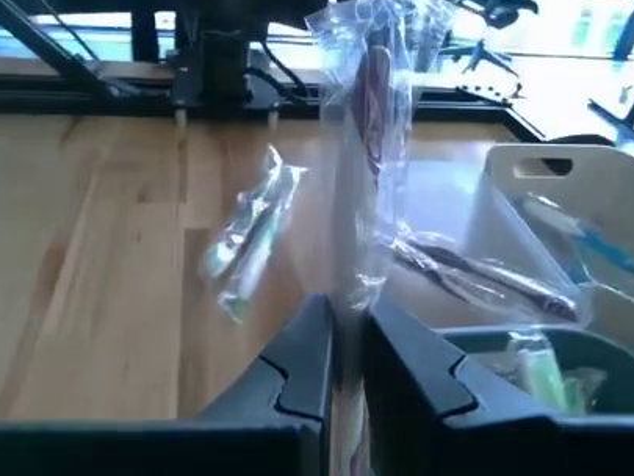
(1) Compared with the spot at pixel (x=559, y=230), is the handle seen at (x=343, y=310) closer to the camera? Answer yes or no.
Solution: Yes
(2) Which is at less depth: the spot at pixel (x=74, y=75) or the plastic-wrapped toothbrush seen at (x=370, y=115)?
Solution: The plastic-wrapped toothbrush seen at (x=370, y=115)
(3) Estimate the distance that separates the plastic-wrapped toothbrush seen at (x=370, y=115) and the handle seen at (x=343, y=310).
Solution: 36 millimetres
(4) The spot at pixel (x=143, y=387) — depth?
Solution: 297 millimetres
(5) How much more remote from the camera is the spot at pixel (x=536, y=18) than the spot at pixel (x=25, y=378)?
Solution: 3217 millimetres
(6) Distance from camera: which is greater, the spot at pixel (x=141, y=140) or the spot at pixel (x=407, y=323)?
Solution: The spot at pixel (x=141, y=140)
